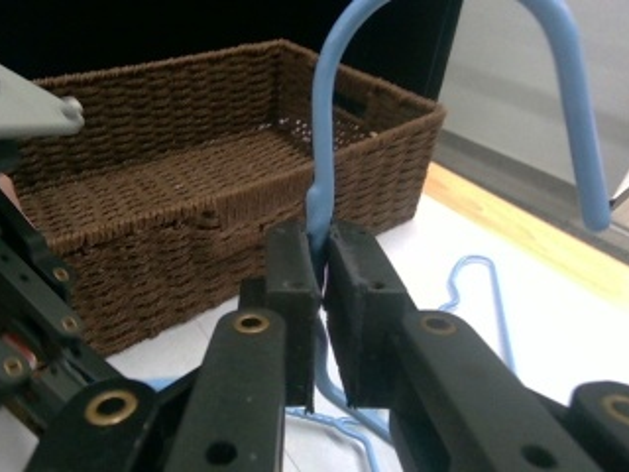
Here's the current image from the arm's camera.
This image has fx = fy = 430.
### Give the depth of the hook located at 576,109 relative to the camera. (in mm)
Roughly 91 millimeters from the viewpoint.

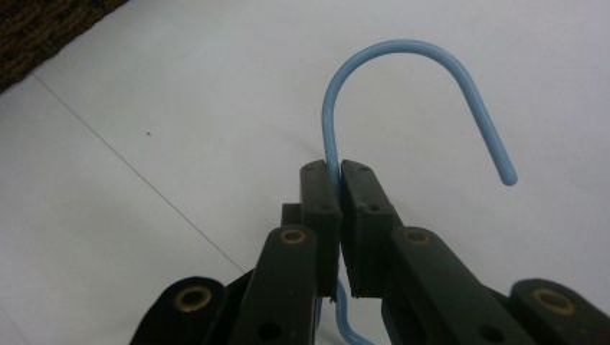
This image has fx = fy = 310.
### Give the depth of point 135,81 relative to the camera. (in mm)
Roughly 206 millimeters from the viewpoint.

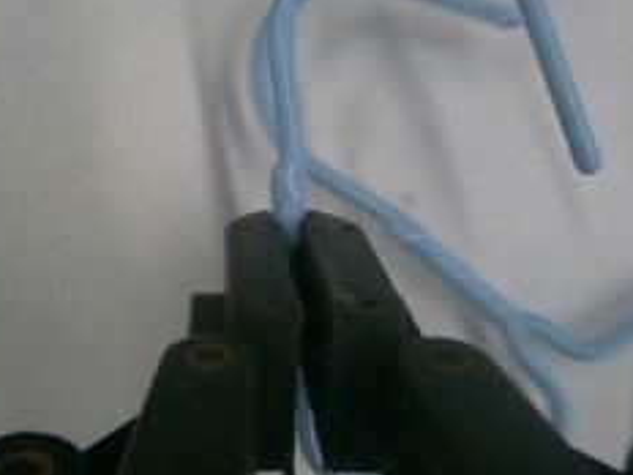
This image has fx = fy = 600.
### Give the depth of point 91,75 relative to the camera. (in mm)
Roughly 125 millimeters from the viewpoint.

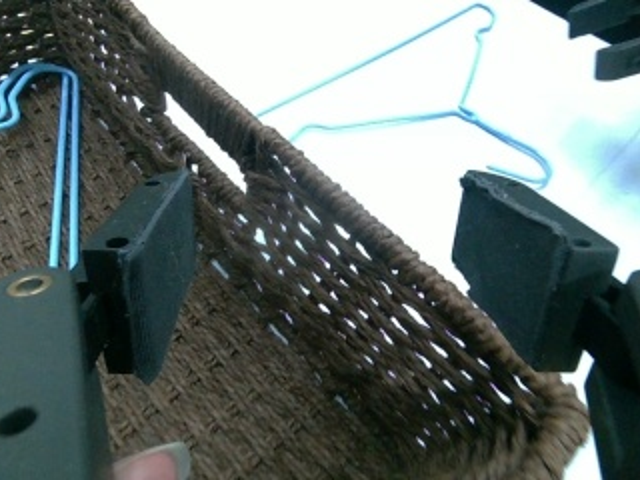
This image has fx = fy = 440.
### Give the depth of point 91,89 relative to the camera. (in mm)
Roughly 298 millimeters from the viewpoint.

